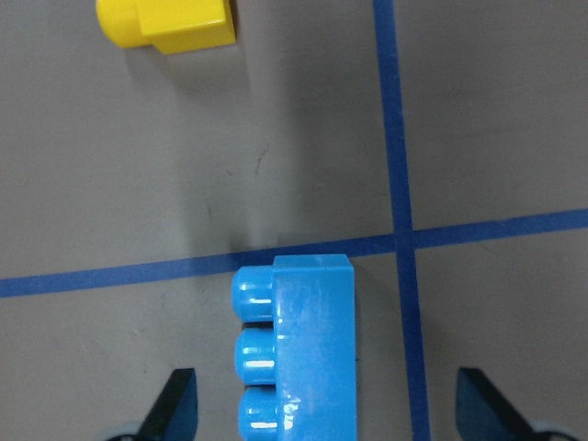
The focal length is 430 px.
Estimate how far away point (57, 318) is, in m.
0.228
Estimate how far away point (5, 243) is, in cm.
22.3
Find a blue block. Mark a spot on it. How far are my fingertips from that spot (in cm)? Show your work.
Where the fingertips would meet: at (329, 375), depth ≈ 16.0 cm
Blue block: at (297, 362), depth ≈ 19.9 cm
Forward = object depth − fingertip depth = 19.9 − 16.0 = 3.9 cm
Right of the fingertips ≈ -1.2 cm
Down from the fingertips ≈ 0.8 cm
Total distance = √(forward² + right² + down²) = √(3.9² + (-1.2)² + 0.8²) = 4.2 cm
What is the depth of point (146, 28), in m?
0.183
